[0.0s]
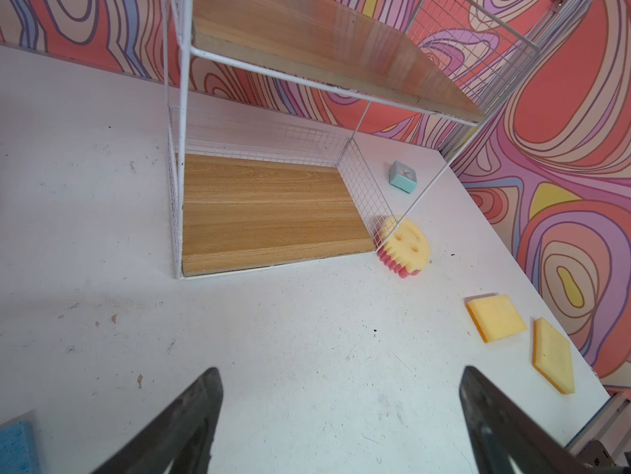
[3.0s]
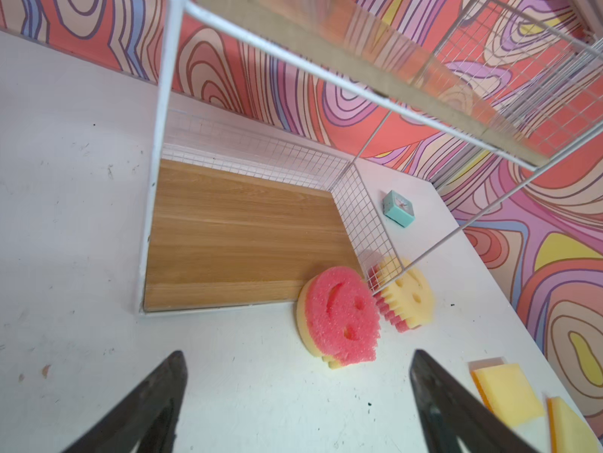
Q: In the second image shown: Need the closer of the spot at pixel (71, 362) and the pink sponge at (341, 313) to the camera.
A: the spot at pixel (71, 362)
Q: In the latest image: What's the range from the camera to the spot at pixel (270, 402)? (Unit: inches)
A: 9.7 inches
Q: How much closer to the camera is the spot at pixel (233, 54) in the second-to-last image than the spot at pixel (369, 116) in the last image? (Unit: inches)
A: 18.2 inches
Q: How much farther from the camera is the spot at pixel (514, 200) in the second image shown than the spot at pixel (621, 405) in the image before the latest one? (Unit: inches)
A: 7.5 inches
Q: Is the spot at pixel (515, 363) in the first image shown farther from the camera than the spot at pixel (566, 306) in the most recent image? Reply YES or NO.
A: NO
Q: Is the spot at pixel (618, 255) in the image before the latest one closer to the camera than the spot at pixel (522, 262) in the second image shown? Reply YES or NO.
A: YES
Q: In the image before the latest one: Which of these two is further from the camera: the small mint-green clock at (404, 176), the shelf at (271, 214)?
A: the small mint-green clock
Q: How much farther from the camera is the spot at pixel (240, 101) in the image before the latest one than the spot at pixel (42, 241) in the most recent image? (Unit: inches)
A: 14.5 inches
